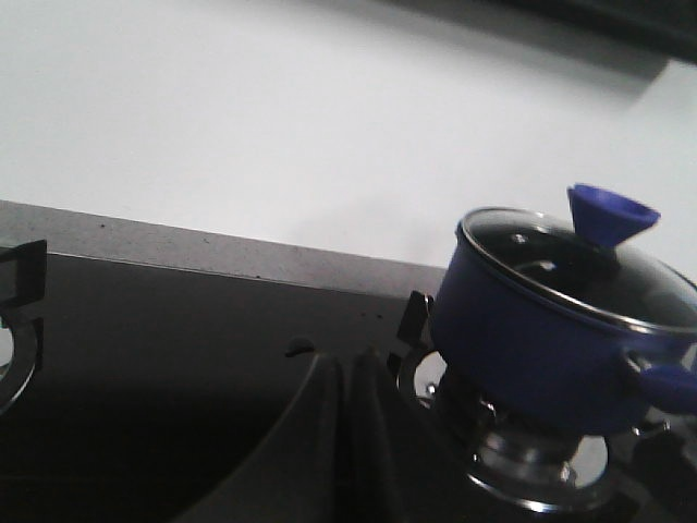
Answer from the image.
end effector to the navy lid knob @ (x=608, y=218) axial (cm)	20.9
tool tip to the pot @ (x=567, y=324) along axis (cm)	16.5
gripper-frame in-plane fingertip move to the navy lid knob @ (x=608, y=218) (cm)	right: 15.9 / down: 3.0
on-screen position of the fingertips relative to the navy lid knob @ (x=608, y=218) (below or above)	below
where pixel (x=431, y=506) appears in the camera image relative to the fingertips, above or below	below
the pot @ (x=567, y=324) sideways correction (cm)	right: 12.4
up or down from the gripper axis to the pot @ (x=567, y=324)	down
